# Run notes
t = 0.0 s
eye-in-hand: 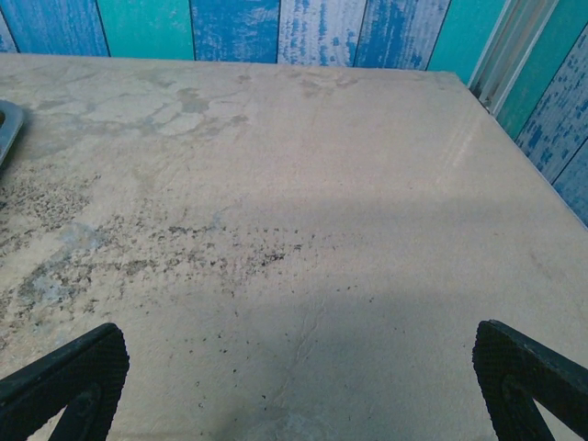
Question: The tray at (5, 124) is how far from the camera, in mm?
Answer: 280 mm

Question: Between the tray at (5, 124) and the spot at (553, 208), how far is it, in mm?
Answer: 440 mm

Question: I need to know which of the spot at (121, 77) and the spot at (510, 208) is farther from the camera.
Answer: the spot at (121, 77)

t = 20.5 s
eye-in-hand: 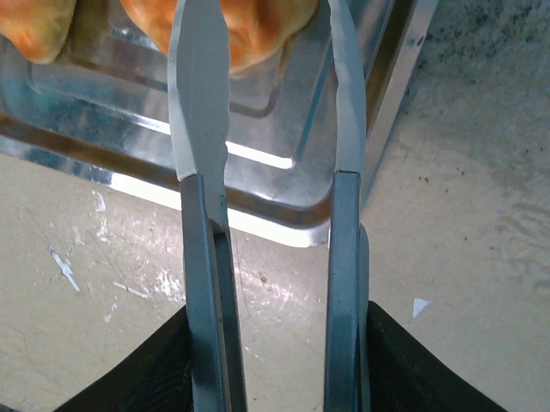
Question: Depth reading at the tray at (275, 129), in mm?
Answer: 193 mm

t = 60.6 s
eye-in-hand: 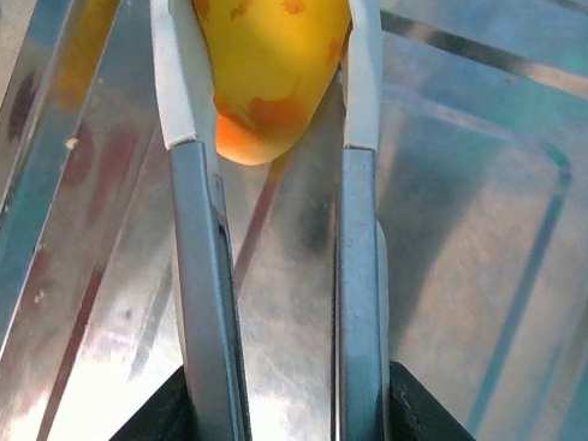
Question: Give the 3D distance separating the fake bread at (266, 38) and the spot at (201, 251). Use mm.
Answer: 57 mm

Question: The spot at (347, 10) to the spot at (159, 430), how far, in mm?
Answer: 98 mm

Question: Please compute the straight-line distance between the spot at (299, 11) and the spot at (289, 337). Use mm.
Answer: 95 mm

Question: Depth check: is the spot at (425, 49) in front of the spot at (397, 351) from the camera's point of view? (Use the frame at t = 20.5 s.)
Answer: no

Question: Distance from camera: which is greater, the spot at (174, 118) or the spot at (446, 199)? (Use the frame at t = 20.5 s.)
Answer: the spot at (446, 199)

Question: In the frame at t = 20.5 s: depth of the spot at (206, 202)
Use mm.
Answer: 94 mm

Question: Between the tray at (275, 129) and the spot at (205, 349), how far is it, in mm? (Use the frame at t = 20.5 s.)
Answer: 137 mm

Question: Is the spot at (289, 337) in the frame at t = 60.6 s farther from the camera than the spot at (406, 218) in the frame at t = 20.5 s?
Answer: no

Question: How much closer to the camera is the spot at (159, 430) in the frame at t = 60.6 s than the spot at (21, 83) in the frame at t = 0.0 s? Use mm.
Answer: 268 mm

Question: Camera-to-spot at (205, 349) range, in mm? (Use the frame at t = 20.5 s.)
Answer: 81 mm

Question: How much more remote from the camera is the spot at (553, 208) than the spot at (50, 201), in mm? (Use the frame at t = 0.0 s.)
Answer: 43 mm

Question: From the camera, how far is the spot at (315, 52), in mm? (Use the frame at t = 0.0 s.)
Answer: 425 mm

